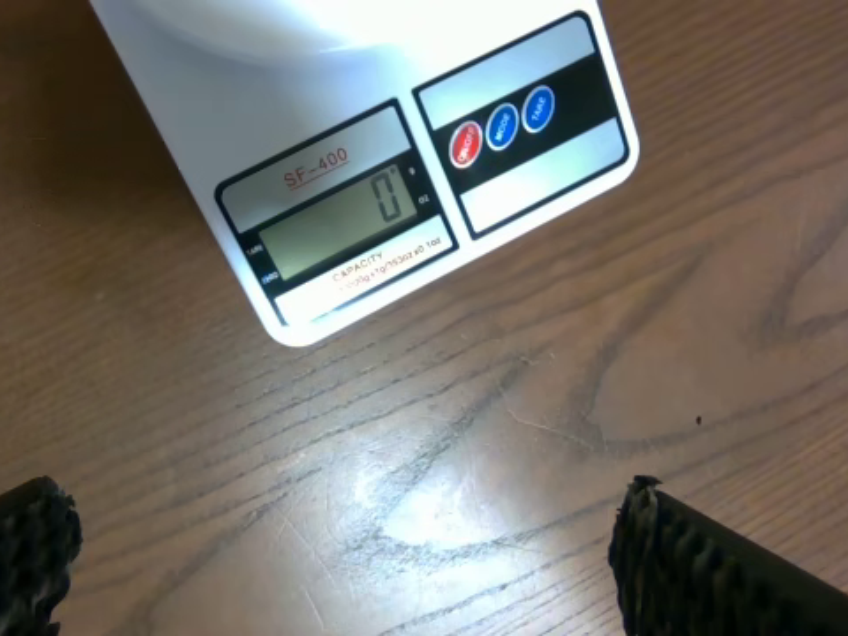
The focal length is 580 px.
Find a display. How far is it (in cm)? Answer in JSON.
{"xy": [370, 205], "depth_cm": 19.4}
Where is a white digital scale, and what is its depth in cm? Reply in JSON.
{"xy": [389, 129], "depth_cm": 19.0}
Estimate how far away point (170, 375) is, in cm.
20.9
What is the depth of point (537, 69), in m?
0.195
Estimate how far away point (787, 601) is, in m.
0.063
